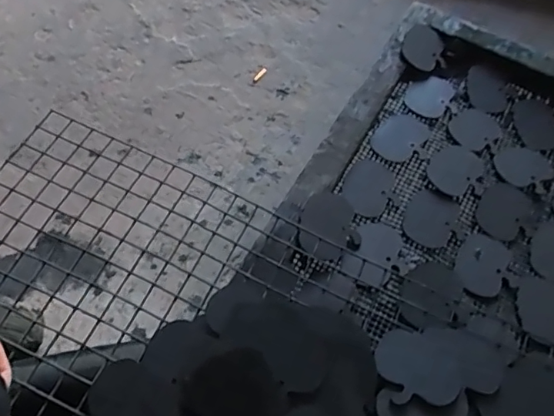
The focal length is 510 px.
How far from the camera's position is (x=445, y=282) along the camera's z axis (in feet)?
1.762

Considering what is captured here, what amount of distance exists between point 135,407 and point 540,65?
63.3 centimetres

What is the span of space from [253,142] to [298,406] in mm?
547

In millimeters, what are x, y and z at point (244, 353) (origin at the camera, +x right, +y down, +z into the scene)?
(-29, 128, 449)

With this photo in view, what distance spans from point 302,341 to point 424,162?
0.279 meters

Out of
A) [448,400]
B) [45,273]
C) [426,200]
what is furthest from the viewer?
[45,273]

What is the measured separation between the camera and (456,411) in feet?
1.456

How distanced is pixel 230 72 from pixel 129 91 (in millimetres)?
195

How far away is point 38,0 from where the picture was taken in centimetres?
106.6

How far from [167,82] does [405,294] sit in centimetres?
64.8

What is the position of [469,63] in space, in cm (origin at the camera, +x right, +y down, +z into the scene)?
(25.7, -19.2, 67.6)

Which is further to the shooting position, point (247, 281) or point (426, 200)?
point (426, 200)

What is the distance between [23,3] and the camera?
1.060 meters

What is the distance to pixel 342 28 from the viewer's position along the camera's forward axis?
1.028 m

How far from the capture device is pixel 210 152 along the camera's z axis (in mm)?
884

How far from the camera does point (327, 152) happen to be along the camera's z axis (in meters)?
0.591

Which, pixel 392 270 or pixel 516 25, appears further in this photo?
pixel 516 25

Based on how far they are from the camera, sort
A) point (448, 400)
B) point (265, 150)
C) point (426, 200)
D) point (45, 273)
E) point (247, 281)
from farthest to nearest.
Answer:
1. point (265, 150)
2. point (45, 273)
3. point (426, 200)
4. point (247, 281)
5. point (448, 400)

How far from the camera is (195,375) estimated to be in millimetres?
443

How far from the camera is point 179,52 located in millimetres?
1006

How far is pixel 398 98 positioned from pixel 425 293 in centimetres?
26.9

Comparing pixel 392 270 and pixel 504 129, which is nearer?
pixel 392 270

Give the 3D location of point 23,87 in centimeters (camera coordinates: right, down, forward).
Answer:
(-47.2, -22.4, 94.6)
